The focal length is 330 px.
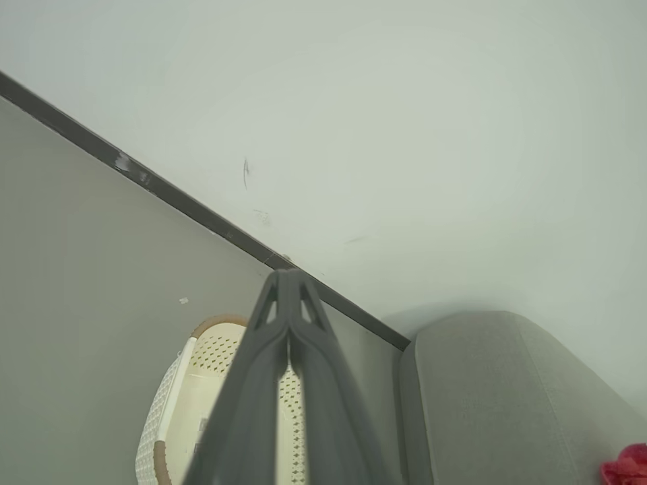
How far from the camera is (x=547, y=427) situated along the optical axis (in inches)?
20.35

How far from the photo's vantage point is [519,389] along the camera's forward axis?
1.873 ft

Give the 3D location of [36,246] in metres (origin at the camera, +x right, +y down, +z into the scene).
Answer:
(-0.405, 0.006, 0.424)

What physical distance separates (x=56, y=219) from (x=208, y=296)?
267 millimetres

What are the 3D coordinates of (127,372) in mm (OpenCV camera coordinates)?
(-265, 178, 427)

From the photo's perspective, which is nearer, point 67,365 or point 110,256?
point 67,365

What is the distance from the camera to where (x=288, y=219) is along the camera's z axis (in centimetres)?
67.1

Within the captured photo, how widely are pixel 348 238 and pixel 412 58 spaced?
0.347 metres

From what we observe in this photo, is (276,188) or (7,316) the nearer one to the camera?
(7,316)

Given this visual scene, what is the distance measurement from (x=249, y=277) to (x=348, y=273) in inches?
8.93

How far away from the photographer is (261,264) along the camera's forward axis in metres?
0.709

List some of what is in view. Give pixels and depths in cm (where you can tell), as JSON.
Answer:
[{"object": "seat", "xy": [503, 391], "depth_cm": 58.4}, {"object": "basket", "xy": [180, 405]}]

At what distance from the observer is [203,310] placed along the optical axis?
0.555 meters

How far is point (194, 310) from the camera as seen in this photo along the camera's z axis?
543 millimetres

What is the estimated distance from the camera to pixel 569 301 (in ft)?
2.417

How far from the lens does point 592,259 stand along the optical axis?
2.146ft

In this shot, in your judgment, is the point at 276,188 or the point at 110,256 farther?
the point at 276,188

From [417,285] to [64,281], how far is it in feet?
2.172
